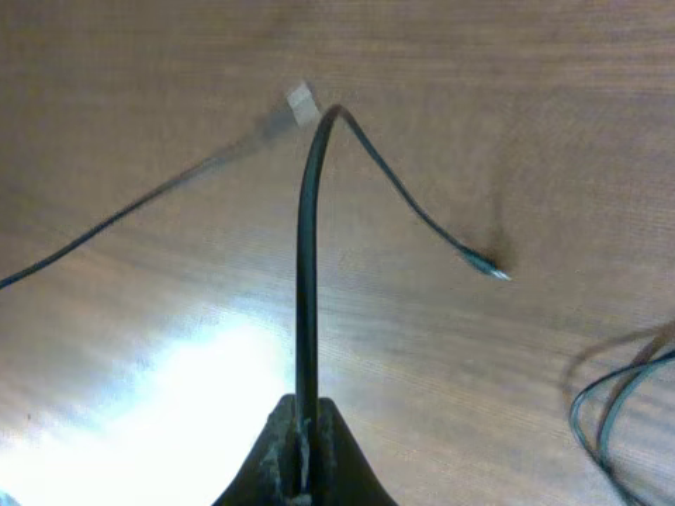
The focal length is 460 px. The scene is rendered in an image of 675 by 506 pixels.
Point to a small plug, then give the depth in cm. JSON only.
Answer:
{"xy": [494, 274], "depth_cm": 27.0}

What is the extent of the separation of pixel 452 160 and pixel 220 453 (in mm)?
311

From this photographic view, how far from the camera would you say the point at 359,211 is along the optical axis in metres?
0.299

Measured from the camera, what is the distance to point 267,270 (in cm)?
33.9

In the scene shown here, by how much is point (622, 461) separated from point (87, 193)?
45.3 cm

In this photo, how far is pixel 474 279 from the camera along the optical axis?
275 mm

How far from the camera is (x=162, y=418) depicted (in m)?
0.421

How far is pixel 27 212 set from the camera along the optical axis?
1.507 feet

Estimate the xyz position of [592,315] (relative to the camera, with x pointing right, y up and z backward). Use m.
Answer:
(0.136, -0.034, -0.252)

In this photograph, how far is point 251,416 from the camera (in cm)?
37.1

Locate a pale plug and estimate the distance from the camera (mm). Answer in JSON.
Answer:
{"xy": [300, 97], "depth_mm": 303}

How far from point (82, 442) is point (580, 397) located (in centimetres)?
49.3

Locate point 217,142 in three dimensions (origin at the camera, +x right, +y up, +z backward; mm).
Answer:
(-91, 83, -339)

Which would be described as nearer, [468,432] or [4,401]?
[468,432]

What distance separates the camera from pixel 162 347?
40.4 centimetres

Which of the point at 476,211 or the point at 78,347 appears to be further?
the point at 78,347

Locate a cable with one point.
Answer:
(308, 253)

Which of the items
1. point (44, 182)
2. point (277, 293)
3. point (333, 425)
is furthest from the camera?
point (44, 182)

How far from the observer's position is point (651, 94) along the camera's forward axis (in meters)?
0.224

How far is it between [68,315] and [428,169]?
39.9cm
